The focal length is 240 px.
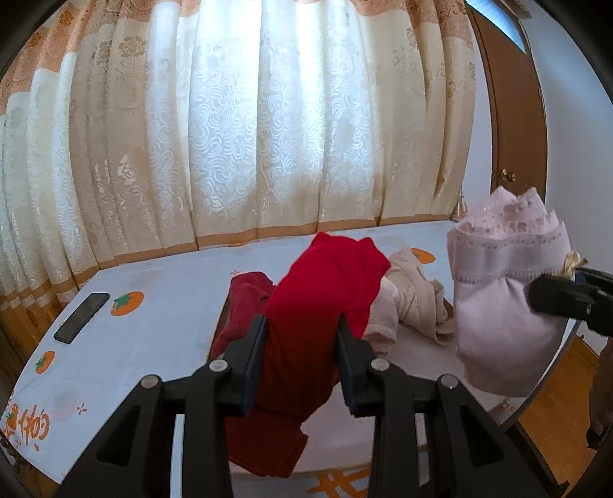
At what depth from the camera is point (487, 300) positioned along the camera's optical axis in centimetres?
8.5

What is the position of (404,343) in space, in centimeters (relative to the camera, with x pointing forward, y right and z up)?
(25.1, 12.7, -9.9)

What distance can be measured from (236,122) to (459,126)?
639mm

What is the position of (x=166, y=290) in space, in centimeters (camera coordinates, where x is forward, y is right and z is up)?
(38.6, -25.1, -5.4)

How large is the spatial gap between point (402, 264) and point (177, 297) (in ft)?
1.19

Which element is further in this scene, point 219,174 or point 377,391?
point 219,174

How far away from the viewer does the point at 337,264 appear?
0.407 feet

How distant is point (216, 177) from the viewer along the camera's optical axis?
474 mm

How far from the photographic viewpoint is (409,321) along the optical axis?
0.854 ft

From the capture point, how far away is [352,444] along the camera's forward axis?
0.15m

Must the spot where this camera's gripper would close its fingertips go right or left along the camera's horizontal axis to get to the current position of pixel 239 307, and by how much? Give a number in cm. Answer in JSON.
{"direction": "left", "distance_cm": 6.7}

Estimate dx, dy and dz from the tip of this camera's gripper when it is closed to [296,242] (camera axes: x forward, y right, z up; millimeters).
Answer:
(429, -7, 82)

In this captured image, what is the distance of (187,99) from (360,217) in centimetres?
52.4

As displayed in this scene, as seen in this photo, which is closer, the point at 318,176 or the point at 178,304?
the point at 178,304

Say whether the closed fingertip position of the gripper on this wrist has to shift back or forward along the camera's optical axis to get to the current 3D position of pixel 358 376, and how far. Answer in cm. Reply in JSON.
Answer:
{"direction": "back", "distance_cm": 5.9}

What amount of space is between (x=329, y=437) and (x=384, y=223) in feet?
1.93

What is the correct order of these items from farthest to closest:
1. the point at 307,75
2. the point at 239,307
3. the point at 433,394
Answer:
1. the point at 307,75
2. the point at 239,307
3. the point at 433,394

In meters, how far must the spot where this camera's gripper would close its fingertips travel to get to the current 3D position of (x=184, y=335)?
0.23

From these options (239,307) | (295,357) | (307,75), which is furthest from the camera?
(307,75)

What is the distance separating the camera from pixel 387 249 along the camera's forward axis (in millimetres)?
497

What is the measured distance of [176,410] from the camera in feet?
0.20

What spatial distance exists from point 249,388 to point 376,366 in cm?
4.5

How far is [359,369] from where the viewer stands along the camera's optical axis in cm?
7.4

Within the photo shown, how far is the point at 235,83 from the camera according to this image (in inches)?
14.93

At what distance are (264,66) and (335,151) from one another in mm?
264

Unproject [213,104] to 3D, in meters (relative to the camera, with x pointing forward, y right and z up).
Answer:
(0.389, -0.182, 0.335)

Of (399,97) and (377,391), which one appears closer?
(377,391)
